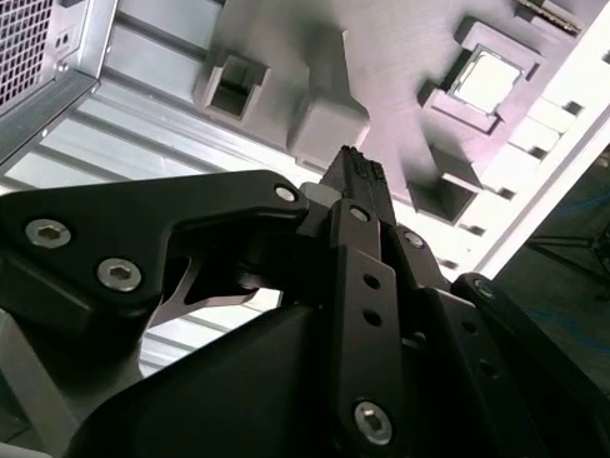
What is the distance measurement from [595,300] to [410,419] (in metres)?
1.781

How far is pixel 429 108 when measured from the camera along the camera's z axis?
33.2 centimetres

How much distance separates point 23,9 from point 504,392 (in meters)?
0.251

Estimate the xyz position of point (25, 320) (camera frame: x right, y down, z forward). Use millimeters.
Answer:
(-42, 14, 75)

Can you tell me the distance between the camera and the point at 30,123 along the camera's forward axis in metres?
0.263

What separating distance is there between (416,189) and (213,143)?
0.157m

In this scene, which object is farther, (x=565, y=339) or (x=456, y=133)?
(x=565, y=339)

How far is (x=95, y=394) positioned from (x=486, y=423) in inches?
2.21

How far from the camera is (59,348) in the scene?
0.243 feet

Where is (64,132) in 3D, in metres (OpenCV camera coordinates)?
(-0.178, -0.072, 0.366)

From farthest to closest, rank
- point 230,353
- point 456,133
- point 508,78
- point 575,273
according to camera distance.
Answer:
point 575,273 → point 456,133 → point 508,78 → point 230,353

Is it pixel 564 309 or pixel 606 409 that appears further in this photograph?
pixel 564 309

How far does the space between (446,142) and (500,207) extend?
0.269 ft

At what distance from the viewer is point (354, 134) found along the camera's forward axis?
0.205 m

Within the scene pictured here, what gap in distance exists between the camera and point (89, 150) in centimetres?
37.5

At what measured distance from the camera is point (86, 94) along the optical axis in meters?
0.320

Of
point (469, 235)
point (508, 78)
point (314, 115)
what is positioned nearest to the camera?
point (314, 115)

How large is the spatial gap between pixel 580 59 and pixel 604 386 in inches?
75.35

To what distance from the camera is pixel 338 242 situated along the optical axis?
0.107 metres

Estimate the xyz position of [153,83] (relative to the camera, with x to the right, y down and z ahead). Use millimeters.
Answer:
(-106, -102, 344)

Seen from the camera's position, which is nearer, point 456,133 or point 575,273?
point 456,133

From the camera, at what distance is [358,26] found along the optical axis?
0.313 metres

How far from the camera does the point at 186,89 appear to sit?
13.60 inches
